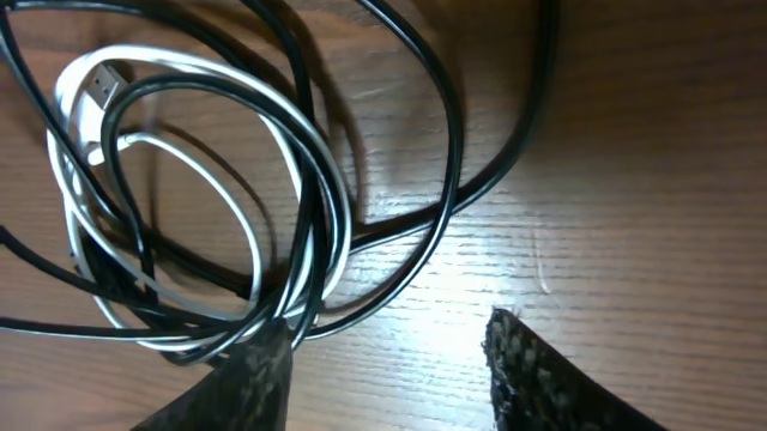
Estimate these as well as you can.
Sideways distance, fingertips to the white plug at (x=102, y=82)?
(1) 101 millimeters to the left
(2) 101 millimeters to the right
1
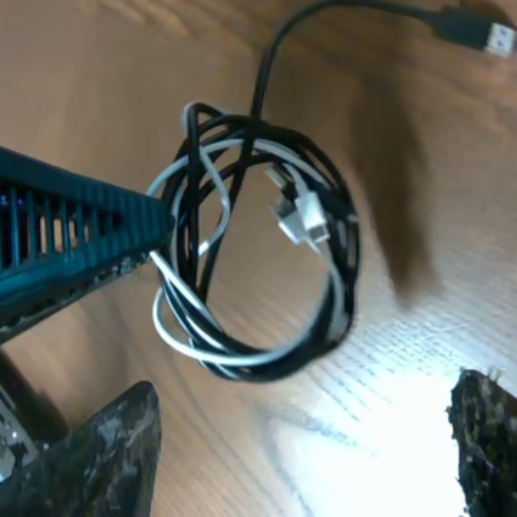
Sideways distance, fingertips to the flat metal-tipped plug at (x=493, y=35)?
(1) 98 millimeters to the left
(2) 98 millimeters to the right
2
